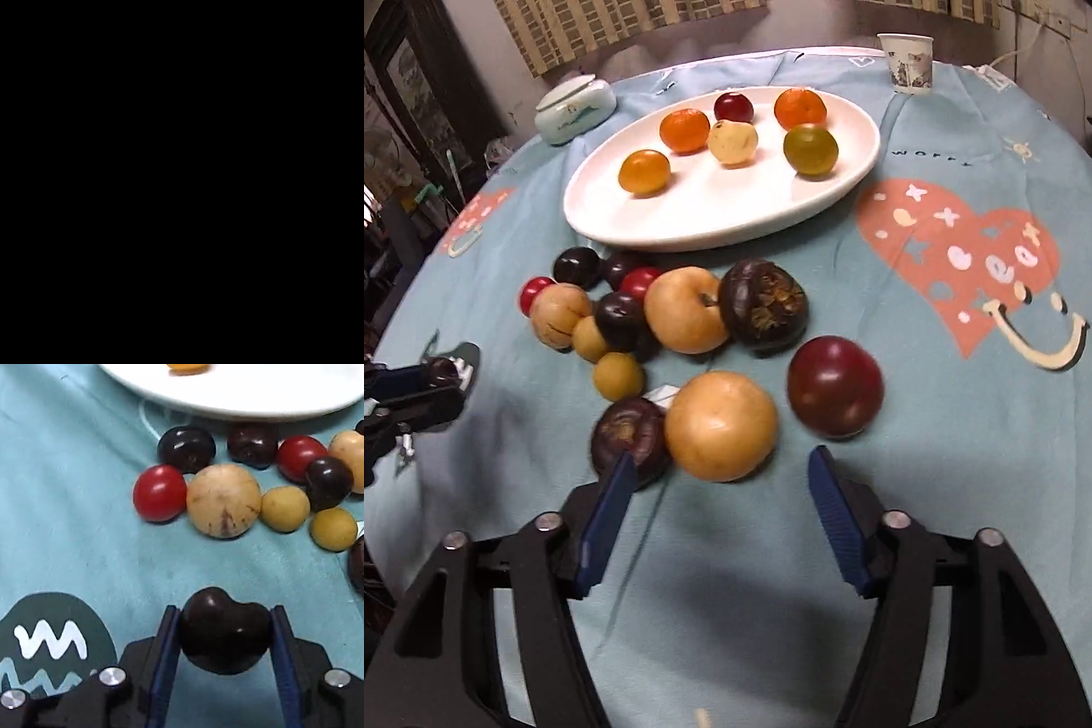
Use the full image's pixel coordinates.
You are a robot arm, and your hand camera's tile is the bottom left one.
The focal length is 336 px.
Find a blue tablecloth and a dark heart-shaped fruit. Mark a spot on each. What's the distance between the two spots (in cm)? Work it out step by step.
Blue tablecloth: pixel (5, 509), depth ~ 18.2 cm
Dark heart-shaped fruit: pixel (224, 638), depth ~ 10.2 cm
Difference across the image ~ 14.8 cm
Depth difference = 18.2 - 10.2 = 8.0 cm
Distance = sqrt(difference across the image**2 + depth difference**2) = sqrt(14.8**2 + 8.0**2) = 16.8 cm
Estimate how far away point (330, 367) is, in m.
0.266
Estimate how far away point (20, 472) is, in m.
0.196
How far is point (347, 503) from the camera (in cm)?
21.1
